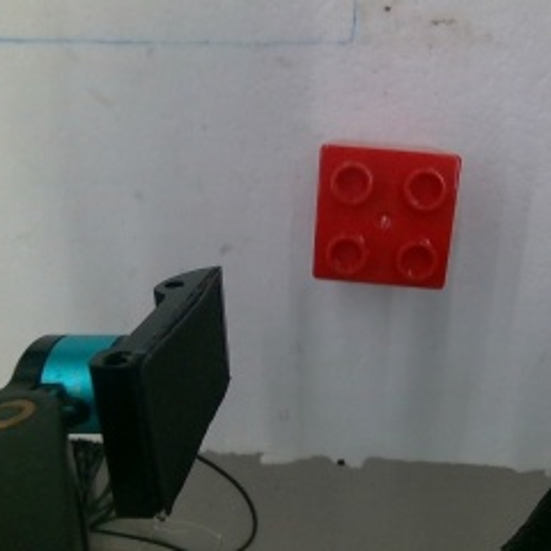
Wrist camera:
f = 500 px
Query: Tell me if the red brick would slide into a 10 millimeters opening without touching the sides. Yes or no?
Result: no
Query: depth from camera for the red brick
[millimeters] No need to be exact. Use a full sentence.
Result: The distance between the lens and the red brick is 110 millimeters.
